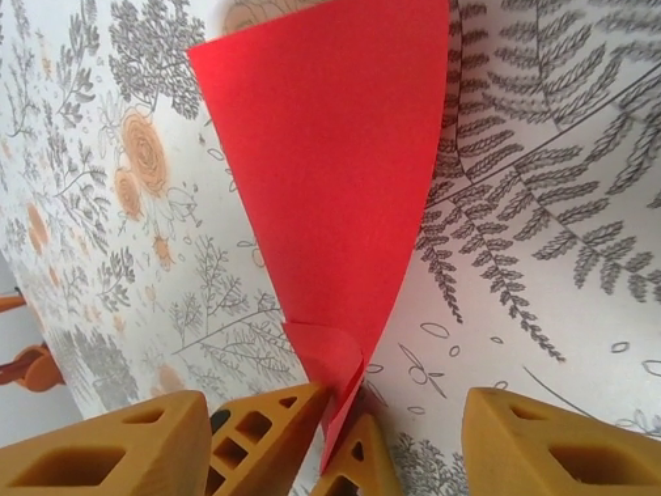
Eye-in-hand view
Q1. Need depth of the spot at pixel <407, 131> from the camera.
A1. Approximately 12.6 centimeters.

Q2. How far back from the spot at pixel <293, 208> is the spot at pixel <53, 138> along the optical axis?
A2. About 17.6 centimeters further away.

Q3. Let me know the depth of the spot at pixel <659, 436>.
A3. Approximately 11.6 centimeters.

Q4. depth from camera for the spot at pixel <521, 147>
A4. 11.3 centimeters from the camera.

